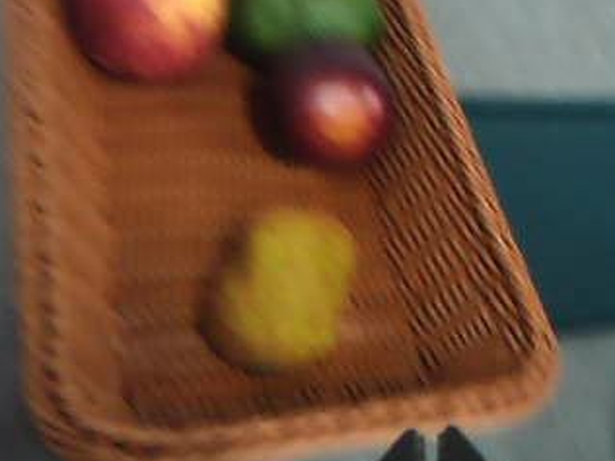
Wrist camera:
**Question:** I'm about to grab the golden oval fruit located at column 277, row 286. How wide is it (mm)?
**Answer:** 50 millimetres or so.

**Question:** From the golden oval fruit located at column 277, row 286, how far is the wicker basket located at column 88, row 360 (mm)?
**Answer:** That's roughly 70 millimetres.

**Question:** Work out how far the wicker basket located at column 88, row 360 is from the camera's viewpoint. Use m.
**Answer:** Looks like 0.309 metres.

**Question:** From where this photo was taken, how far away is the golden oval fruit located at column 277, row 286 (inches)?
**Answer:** Depth: 13.1 inches.

